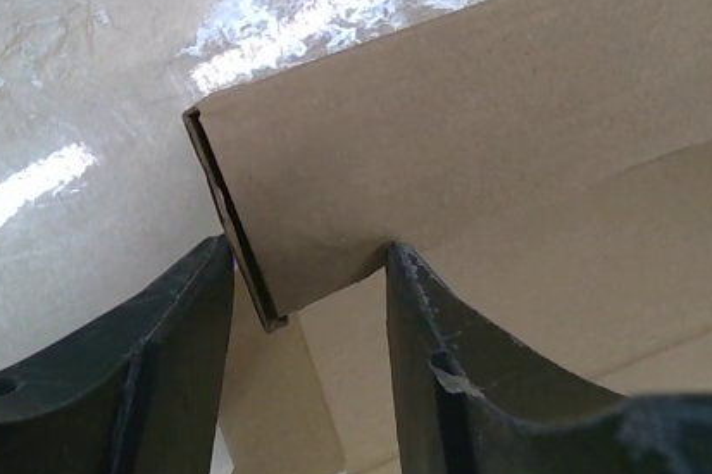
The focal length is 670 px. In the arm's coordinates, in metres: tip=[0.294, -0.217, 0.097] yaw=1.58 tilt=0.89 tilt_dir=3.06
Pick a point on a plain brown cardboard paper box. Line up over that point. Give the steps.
Plain brown cardboard paper box: at (493, 133)
Spot straight below the gripper: (308, 254)
Offset right in the image ≈ 0.040 m
Offset up in the image ≈ 0.028 m
Image right, in the arm's axes = (cos(yaw), sin(yaw)) = (cos(1.58), sin(1.58)) = (-0.009, 1.000)
Image up, in the arm's axes = (-sin(yaw), cos(yaw)) = (-1.000, -0.009)
Move = offset right × image right + offset up × image up = 0.040 × (-0.009, 1.000) + 0.028 × (-1.000, -0.009) = (-0.028, 0.040) m
Target = tip + move = (0.294, -0.217) + (-0.028, 0.040) = (0.266, -0.177) m
Distance to move = √((-0.028)² + 0.040²) = 0.049 m
Lined up before the move (within 0.02 m)? 0.049 ≥ 0.02, so no
